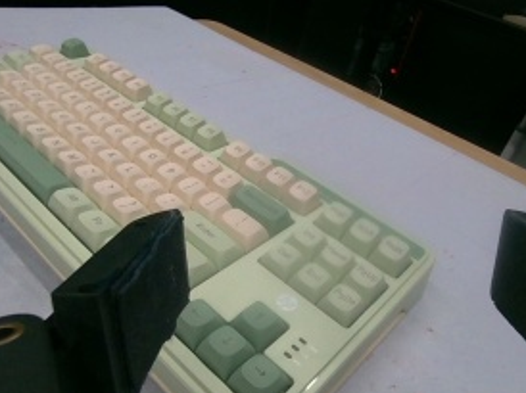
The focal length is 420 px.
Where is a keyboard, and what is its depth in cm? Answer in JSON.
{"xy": [85, 150], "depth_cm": 25.5}
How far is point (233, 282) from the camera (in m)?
0.201
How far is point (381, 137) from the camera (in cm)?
44.0
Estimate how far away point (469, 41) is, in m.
1.697
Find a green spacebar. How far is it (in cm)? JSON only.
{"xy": [25, 161], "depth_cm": 23.3}
